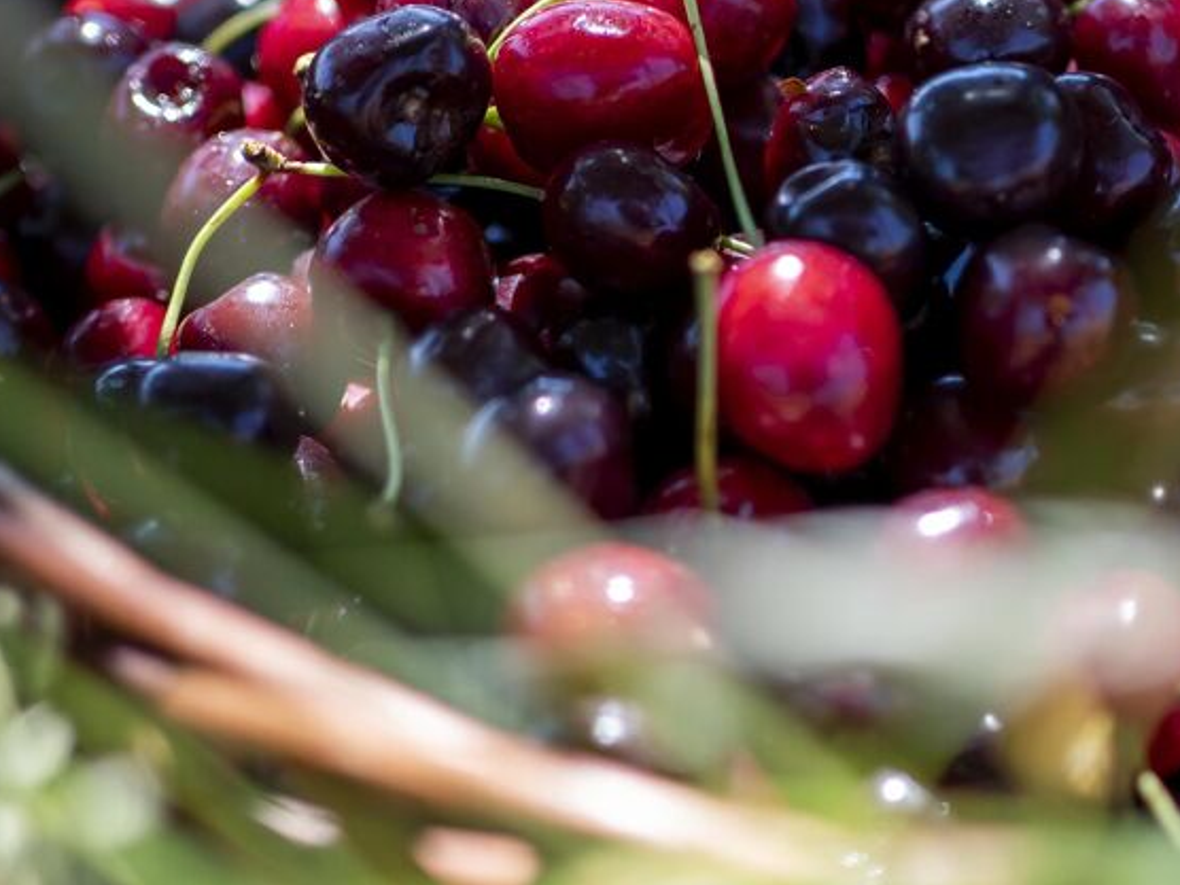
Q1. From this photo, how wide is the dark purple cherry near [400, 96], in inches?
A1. Around 0.8 inches.

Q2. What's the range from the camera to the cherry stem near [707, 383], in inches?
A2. Around 11.5 inches.

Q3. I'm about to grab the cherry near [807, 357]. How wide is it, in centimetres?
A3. Around 2.0 centimetres.

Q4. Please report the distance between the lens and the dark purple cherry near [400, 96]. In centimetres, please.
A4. Around 31.9 centimetres.

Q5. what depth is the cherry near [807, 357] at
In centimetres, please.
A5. Around 30.7 centimetres.

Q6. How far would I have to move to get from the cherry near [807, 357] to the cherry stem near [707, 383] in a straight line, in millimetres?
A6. Around 19 millimetres.

